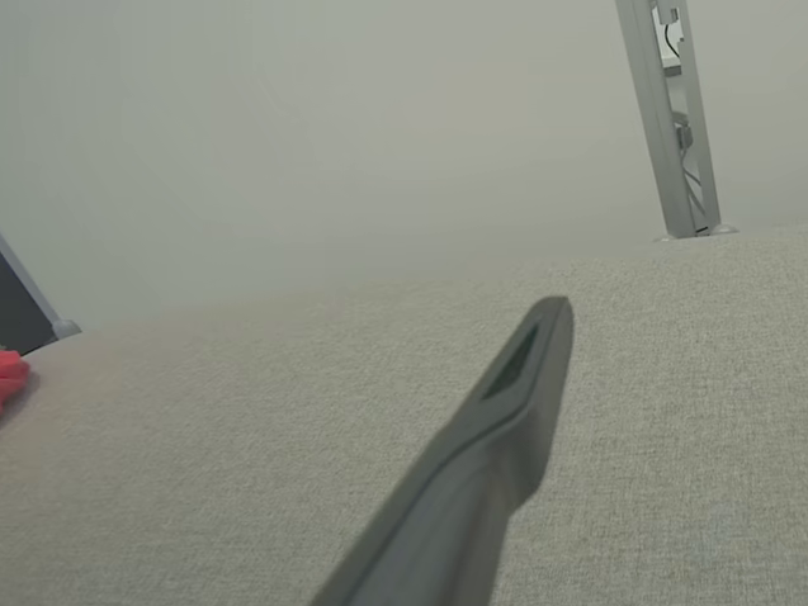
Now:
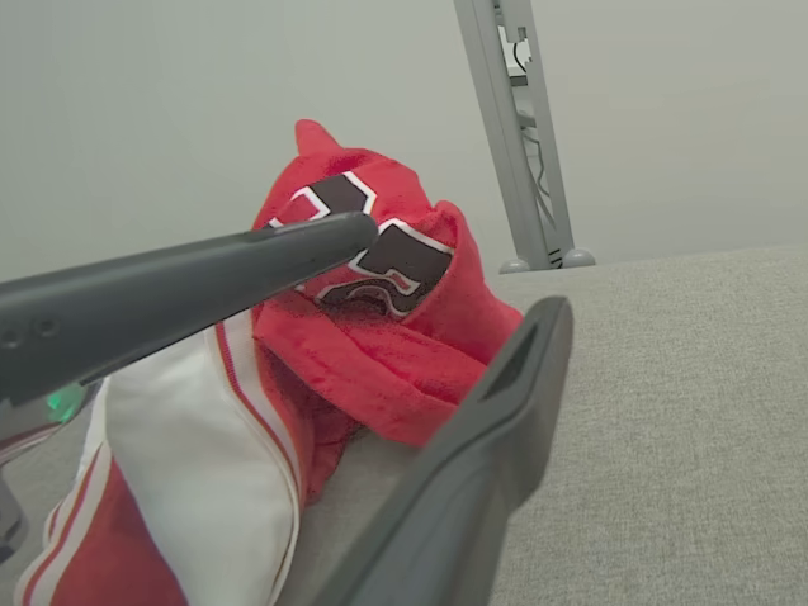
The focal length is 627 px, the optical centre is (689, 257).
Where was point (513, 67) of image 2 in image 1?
[666, 54]
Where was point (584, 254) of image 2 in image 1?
[729, 228]
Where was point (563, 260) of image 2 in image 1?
[710, 234]
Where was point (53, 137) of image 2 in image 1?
[275, 137]
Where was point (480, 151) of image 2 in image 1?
[635, 134]
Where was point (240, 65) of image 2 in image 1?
[427, 64]
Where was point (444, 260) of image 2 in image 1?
moved
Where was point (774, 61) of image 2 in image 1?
out of view
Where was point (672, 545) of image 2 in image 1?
out of view
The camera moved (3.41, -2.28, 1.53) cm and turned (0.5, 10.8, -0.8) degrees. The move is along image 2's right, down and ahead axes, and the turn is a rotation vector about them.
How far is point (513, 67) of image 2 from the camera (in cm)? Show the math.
Match in image 1: (666, 54)
Lens distortion: small
Without the rotation = (666, 54) rotated by (-0.5, -10.8, 0.8) degrees = (549, 54)
Disparity in x = 549 - 513 = 36 px
Pixels from centre = 549 - 689 = -140 px
Depth = (focal length * move right - pixels from centre * move ahead) / disparity = (627 * 3.41 - (-140) * 1.53) / 36 = (2138.07 - (-214.2)) / 36 = 2352.27 / 36 = 65.3 cm
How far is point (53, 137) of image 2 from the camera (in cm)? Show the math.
Match in image 1: (275, 137)
Lens distortion: too large to triangulate
Depth ~ 63.6 cm
